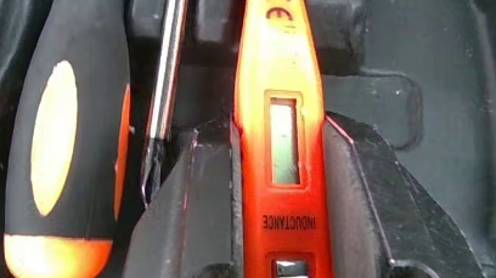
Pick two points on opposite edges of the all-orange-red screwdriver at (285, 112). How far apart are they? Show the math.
True span ≈ 1.7 cm
Endpoints: (235, 114), (323, 112)
Apparent span = √((323 - 235)² + (114 - 112)²) = 88 px
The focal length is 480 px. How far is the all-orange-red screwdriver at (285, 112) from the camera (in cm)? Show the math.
Depth = focal length × true span / apparent span = 480 × 1.7 / 88 = 9.3 cm
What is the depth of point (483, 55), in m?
0.121
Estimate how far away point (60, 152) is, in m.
0.093
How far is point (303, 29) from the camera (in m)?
0.098
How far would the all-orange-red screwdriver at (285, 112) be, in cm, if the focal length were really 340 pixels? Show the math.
Depth = focal length × true span / apparent span = 340 × 1.7 / 88 = 6.6 cm
